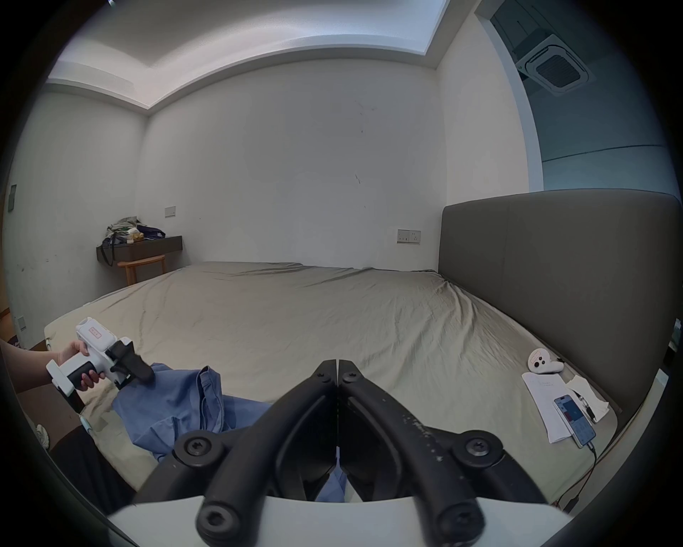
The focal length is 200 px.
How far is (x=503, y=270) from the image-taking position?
676 millimetres

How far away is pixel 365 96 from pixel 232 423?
1934mm

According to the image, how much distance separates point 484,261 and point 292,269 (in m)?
1.159

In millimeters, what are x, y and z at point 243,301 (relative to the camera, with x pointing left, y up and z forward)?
(409, -113, 770)

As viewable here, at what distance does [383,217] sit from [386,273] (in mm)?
412

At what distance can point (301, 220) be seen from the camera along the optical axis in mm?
1449

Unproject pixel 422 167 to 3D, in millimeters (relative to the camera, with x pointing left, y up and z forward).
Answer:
(-607, 798, 1302)

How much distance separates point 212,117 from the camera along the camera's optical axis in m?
1.243

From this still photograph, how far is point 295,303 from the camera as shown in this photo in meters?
0.785

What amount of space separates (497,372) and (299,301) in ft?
2.411

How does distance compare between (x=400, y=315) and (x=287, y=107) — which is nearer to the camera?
(x=400, y=315)

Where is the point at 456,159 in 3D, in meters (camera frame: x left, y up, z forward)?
(-0.808, 0.807, 1.118)

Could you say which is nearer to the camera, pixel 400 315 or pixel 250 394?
pixel 250 394

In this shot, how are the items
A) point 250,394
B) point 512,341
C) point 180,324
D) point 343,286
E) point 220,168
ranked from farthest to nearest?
point 220,168, point 343,286, point 180,324, point 512,341, point 250,394

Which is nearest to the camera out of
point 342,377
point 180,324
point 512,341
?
point 342,377

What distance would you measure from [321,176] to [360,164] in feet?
0.984

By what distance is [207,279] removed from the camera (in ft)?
3.394

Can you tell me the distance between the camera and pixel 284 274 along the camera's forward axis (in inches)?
48.36

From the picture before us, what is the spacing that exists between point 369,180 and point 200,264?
1.516 m

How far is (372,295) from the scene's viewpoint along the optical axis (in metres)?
0.927

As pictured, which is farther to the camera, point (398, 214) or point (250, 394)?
point (398, 214)

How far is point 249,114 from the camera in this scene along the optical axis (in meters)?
1.247

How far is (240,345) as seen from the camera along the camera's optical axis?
0.474 meters
